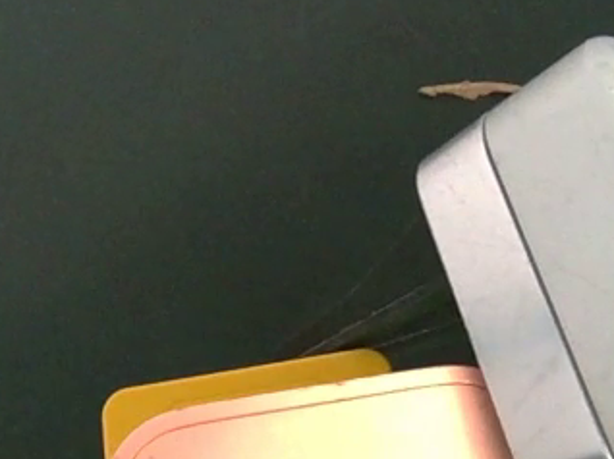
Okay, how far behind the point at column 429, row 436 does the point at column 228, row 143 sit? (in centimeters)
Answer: Approx. 20.9 centimetres.
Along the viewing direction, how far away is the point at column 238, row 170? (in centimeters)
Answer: Approx. 27.7 centimetres.
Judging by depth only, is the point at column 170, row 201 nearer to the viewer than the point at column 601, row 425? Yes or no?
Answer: No.
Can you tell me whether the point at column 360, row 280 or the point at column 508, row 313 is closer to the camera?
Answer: The point at column 508, row 313.
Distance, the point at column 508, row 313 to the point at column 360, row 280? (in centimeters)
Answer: Approx. 18.4 centimetres.
